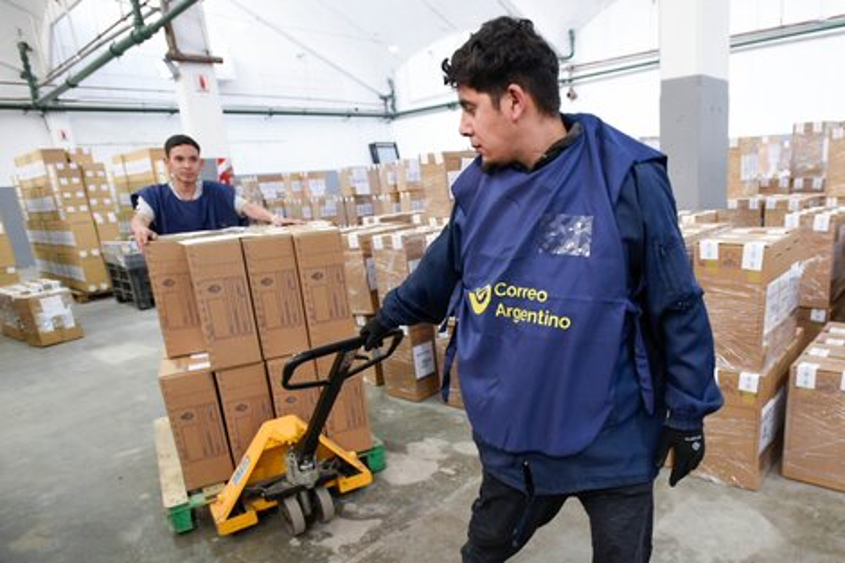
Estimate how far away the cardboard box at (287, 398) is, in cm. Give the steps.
Edges: (291, 356), (291, 414)
Actual size ≈ 30.0 cm
Size in pixels = 414 − 356 = 58 px
Focal length ≈ 500 px
Depth = focal length × actual size ÷ size in pixels = 500 × 30.0 ÷ 58 = 258.6 cm
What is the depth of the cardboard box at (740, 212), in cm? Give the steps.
Edges: (720, 211), (764, 211)
Actual size ≈ 37.8 cm
Size in pixels = 764 − 720 = 44 px
Depth = focal length × actual size ÷ size in pixels = 500 × 37.8 ÷ 44 = 429.5 cm
